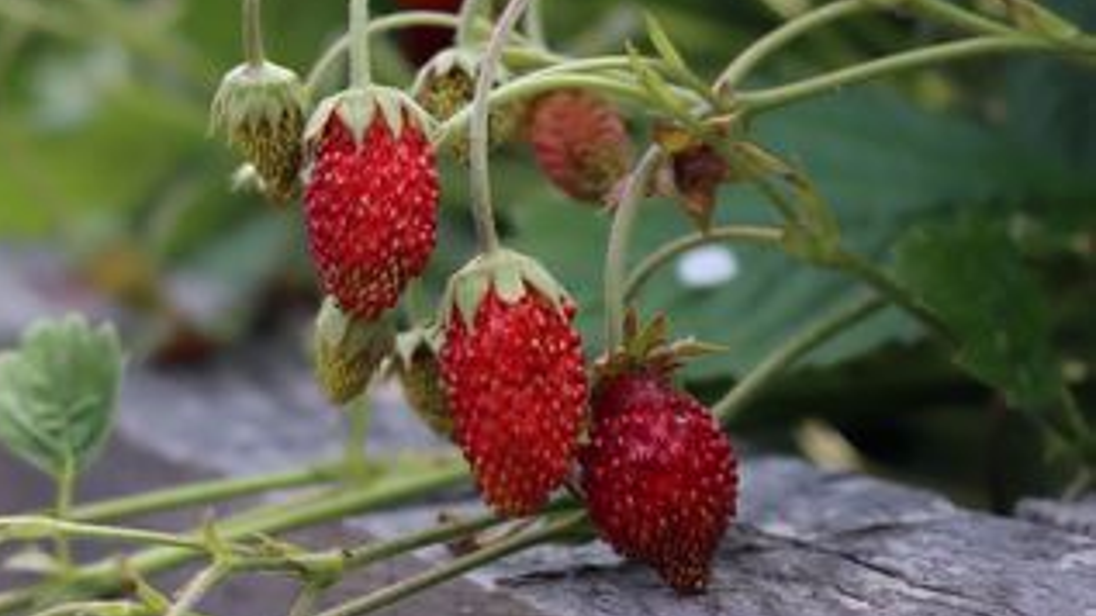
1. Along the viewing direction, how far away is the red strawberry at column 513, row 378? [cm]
29.2 cm
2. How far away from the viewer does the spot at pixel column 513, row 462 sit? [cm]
29.3 cm
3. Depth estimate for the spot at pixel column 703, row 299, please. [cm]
36.7 cm
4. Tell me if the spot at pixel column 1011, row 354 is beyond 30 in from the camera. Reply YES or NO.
NO
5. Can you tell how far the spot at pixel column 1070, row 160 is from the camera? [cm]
38.1 cm
